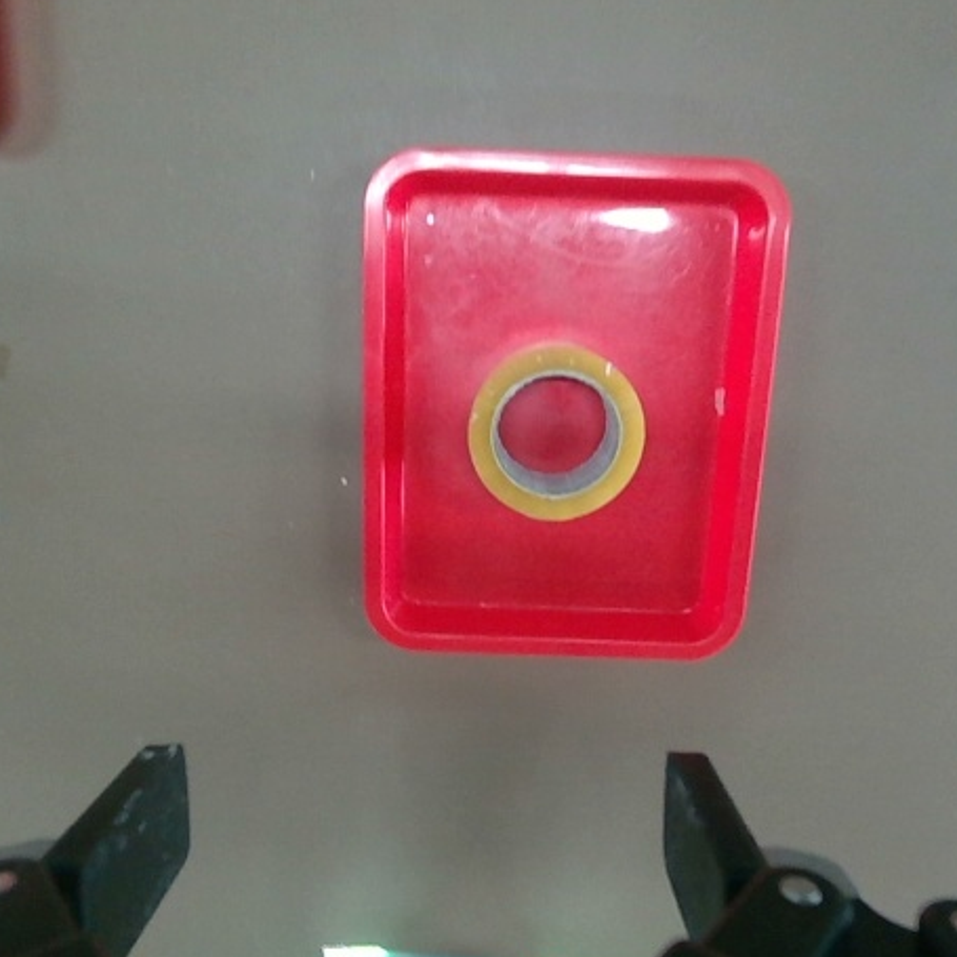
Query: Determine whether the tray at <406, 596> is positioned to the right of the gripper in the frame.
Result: no
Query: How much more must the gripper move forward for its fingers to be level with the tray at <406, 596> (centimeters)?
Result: approx. 42.5 cm
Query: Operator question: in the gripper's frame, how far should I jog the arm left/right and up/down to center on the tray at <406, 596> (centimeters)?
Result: left: 4.3 cm / down: 7.9 cm
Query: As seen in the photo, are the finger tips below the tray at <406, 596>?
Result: yes
